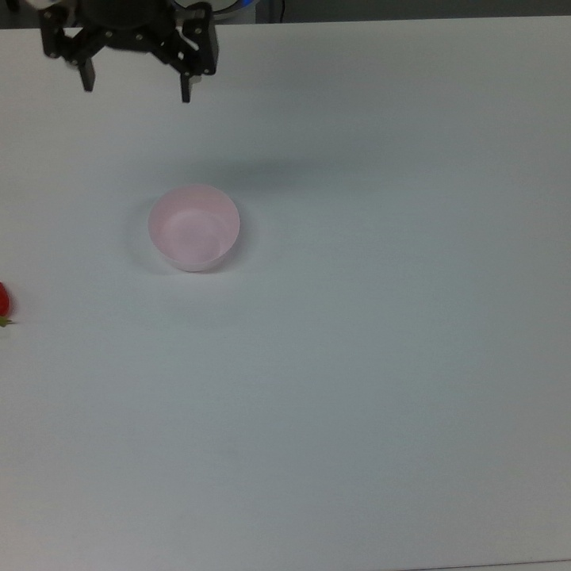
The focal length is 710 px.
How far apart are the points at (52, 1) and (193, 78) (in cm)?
13.5
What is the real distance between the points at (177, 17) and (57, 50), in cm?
11.6
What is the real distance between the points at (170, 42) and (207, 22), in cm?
4.3
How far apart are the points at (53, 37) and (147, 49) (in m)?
0.081
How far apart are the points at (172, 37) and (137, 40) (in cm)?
4.2
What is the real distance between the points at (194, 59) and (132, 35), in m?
0.065
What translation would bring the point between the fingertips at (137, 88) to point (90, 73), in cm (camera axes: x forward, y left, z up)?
-1.1, 4.2, 1.1
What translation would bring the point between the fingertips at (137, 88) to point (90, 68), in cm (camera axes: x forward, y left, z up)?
-1.7, 4.1, 1.4
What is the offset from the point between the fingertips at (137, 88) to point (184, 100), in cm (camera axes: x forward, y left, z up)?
-0.7, -4.5, -1.3
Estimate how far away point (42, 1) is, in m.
0.481
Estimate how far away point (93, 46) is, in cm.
60.2
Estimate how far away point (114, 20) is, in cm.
54.5
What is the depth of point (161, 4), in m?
0.557
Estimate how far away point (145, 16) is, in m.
0.550
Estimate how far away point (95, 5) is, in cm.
53.4
